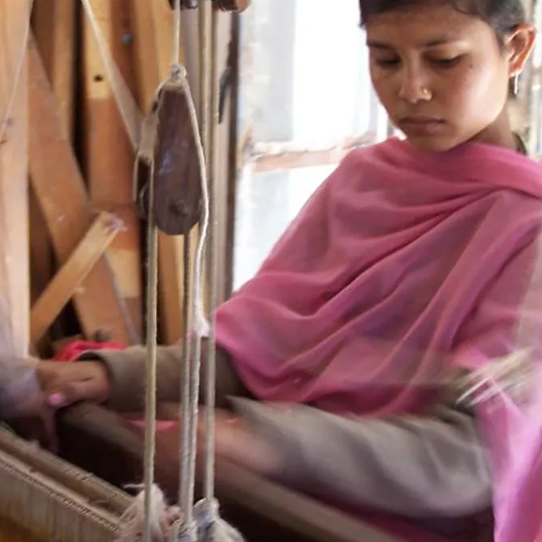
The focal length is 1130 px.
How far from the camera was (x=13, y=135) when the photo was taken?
5.66ft

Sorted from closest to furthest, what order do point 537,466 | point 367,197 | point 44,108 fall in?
point 537,466
point 367,197
point 44,108

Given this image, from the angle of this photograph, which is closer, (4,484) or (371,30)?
(4,484)

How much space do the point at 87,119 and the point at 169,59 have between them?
0.27 metres

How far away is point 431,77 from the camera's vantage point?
1083 millimetres

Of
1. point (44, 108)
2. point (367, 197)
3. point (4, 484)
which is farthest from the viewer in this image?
point (44, 108)

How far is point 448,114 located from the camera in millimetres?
1118

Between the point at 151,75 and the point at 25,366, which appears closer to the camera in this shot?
the point at 25,366

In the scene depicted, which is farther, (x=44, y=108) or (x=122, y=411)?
(x=44, y=108)

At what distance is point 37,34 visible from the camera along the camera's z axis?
110 inches

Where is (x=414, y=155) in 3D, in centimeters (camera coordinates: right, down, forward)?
(16, -13, 126)

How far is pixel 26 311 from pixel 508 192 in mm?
1046

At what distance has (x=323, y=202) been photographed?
4.50 ft

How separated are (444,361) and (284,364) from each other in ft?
0.78

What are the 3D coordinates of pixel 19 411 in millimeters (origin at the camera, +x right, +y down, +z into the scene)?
(-234, 131, 1050)

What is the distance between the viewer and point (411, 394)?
3.59 ft

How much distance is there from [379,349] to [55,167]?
1763mm

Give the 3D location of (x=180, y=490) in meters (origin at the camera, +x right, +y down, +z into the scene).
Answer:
(-0.06, 0.15, 0.78)

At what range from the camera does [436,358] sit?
109 centimetres

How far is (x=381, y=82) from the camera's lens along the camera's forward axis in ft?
3.69

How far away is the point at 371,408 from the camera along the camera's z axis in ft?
3.73

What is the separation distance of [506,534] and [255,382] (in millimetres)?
350

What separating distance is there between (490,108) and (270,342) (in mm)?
364
